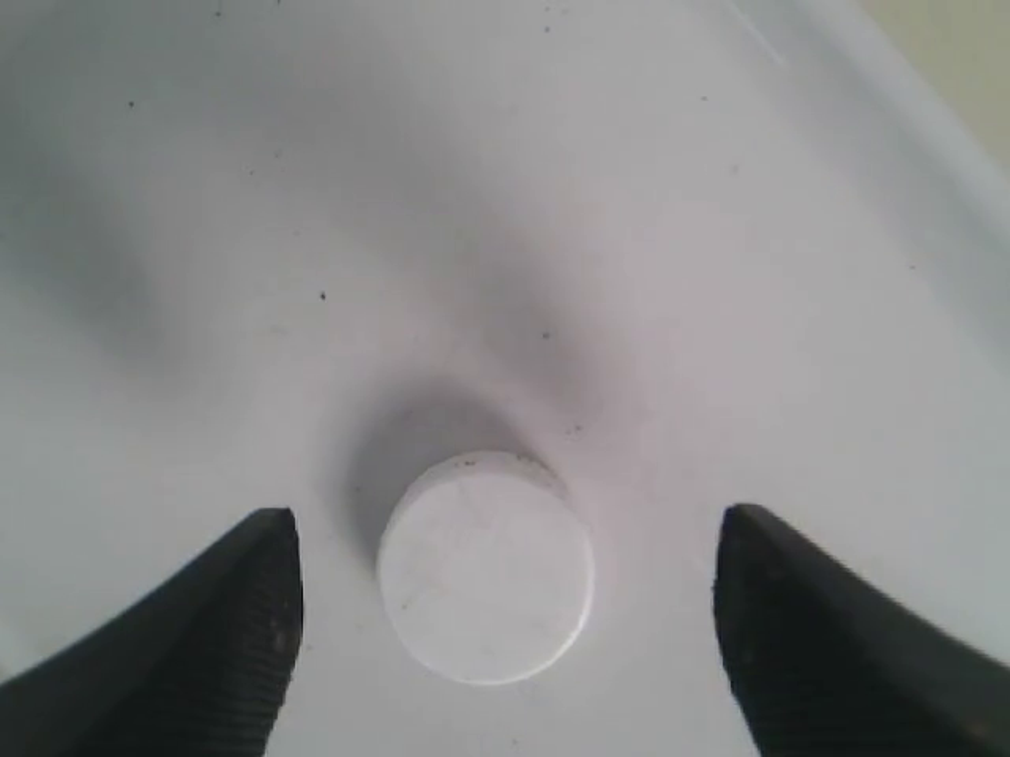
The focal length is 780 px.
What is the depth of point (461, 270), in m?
0.156
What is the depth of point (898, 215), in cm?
15.1
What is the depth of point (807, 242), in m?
0.151
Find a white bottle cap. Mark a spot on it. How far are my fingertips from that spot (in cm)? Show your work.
Where the fingertips would meet: pixel (513, 567), depth ≈ 12.0 cm
White bottle cap: pixel (485, 552), depth ≈ 15.1 cm
Ahead = object depth - fingertip depth = 15.1 - 12.0 = 3.1 cm
Right of the fingertips ≈ -0.5 cm
Down from the fingertips ≈ 0.6 cm
Total distance = sqrt(ahead^2 + right^2 + down^2) = sqrt(3.1^2 + (-0.5)^2 + 0.6^2) = 3.2 cm
